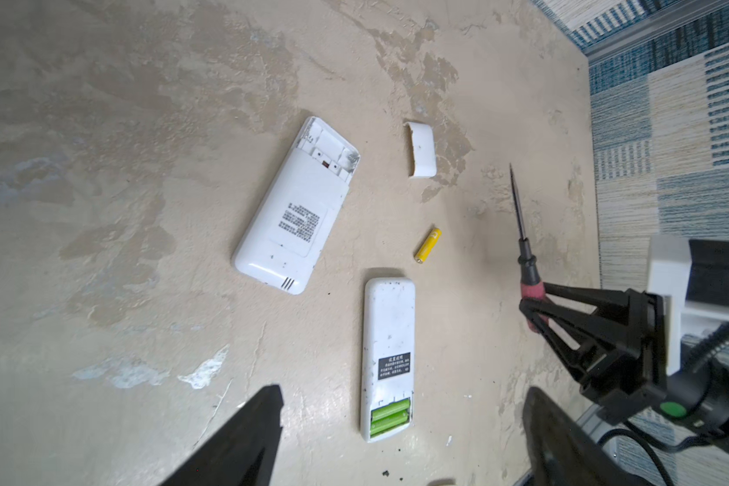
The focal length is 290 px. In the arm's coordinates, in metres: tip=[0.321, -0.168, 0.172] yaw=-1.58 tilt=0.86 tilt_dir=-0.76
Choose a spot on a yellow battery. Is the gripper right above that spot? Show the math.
Yellow battery: at (433, 236)
Spot straight below the gripper: (264, 332)
Gap right in the image ≈ 0.165 m
Gap up in the image ≈ 0.079 m
Image right, in the arm's axes = (cos(yaw), sin(yaw)) = (cos(-1.58), sin(-1.58)) = (-0.009, -1.000)
Image up, in the arm's axes = (-sin(yaw), cos(yaw)) = (1.000, -0.009)
Move = gap right × image right + gap up × image up = 0.165 × (-0.009, -1.000) + 0.079 × (1.000, -0.009) = (0.078, -0.166) m
Target = tip + move = (0.321, -0.168) + (0.078, -0.166) = (0.399, -0.334) m
Distance to move = √(0.078² + (-0.166)²) = 0.183 m
Lined up (within 0.02 m)? 0.183 ≥ 0.02, so no
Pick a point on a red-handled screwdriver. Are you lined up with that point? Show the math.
Red-handled screwdriver: at (532, 282)
Spot straight below the gripper: (264, 332)
Gap right in the image ≈ 0.211 m
Gap up in the image ≈ 0.033 m
Image right, in the arm's axes = (cos(yaw), sin(yaw)) = (cos(-1.58), sin(-1.58)) = (-0.009, -1.000)
Image up, in the arm's axes = (-sin(yaw), cos(yaw)) = (1.000, -0.009)
Move = gap right × image right + gap up × image up = 0.211 × (-0.009, -1.000) + 0.033 × (1.000, -0.009) = (0.031, -0.211) m
Target = tip + move = (0.321, -0.168) + (0.031, -0.211) = (0.352, -0.379) m
Distance to move = √(0.031² + (-0.211)²) = 0.213 m
Lined up (within 0.02 m)? 0.213 ≥ 0.02, so no
